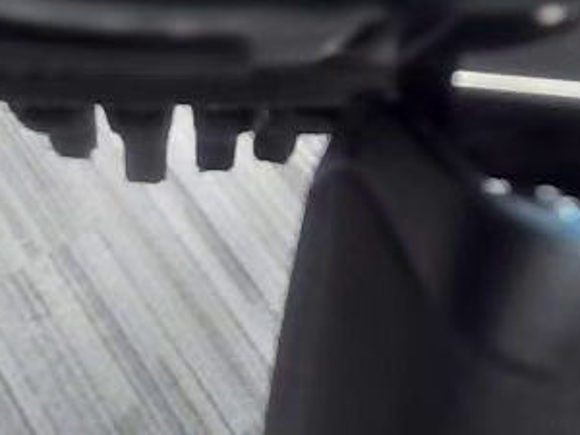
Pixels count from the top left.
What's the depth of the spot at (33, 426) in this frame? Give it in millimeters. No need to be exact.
445mm, roughly.
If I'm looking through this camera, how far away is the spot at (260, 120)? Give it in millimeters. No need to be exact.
That's 105mm.
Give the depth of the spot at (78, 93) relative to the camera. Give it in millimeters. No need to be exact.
Roughly 61mm.
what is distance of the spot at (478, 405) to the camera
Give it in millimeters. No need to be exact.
About 50mm from the camera.
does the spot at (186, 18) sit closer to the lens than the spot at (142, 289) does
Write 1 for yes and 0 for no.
1
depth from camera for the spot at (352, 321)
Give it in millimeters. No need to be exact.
The depth is 59mm.
